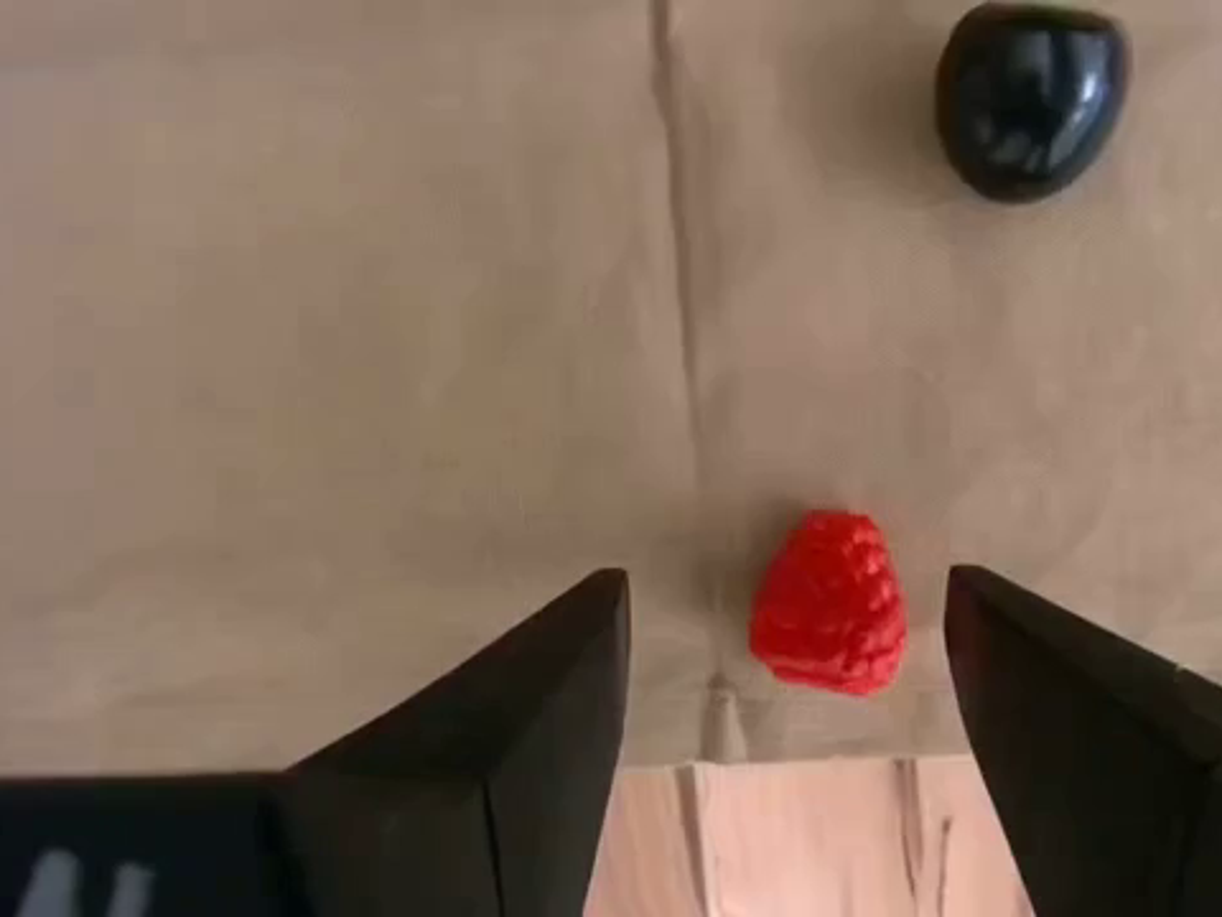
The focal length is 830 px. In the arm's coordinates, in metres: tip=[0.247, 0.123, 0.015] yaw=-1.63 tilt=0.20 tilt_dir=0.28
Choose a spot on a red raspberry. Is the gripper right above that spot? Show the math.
Red raspberry: at (826, 625)
Where the gripper would land: (798, 570)
Error right in the image ≈ 0.004 m
Error up in the image ≈ -0.007 m
Image right, in the arm's axes = (cos(yaw), sin(yaw)) = (cos(-1.63), sin(-1.63)) = (-0.059, -0.998)
Image up, in the arm's axes = (-sin(yaw), cos(yaw)) = (0.998, -0.059)
Move = error right × image right + error up × image up = 0.004 × (-0.059, -0.998) + (-0.007) × (0.998, -0.059) = (-0.007, -0.004) m
Target = tip + move = (0.247, 0.123) + (-0.007, -0.004) = (0.240, 0.119) m
Length of the move = √((-0.007)² + (-0.004)²) = 0.008 m
Lined up (within 0.02 m)? 0.008 < 0.02, so yes
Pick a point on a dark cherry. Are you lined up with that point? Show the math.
Dark cherry: at (1037, 59)
Where the gripper would land: (798, 570)
Error right in the image ≈ 0.029 m
Error up in the image ≈ 0.069 m
Image right, in the arm's axes = (cos(yaw), sin(yaw)) = (cos(-1.63), sin(-1.63)) = (-0.059, -0.998)
Image up, in the arm's axes = (-sin(yaw), cos(yaw)) = (0.998, -0.059)
Move = error right × image right + error up × image up = 0.029 × (-0.059, -0.998) + 0.069 × (0.998, -0.059) = (0.067, -0.033) m
Target = tip + move = (0.247, 0.123) + (0.067, -0.033) = (0.314, 0.090) m
Length of the move = √(0.067² + (-0.033)²) = 0.075 m
Lined up (within 0.02 m)? 0.075 ≥ 0.02, so no
